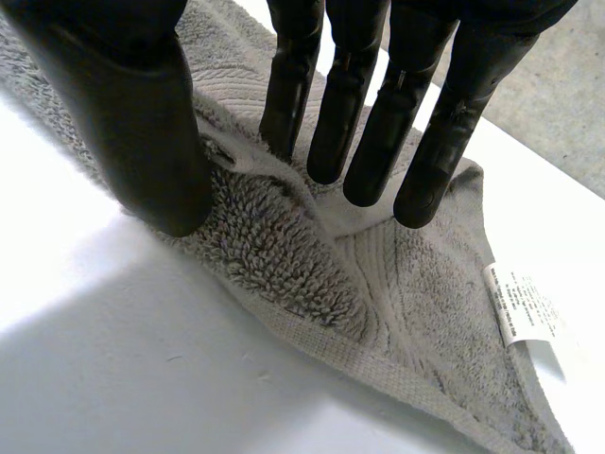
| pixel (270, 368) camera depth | 10.3cm |
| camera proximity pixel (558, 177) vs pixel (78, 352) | pixel (78, 352) |
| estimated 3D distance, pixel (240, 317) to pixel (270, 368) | 1.7cm |
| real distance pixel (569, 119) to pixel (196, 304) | 61.0cm |
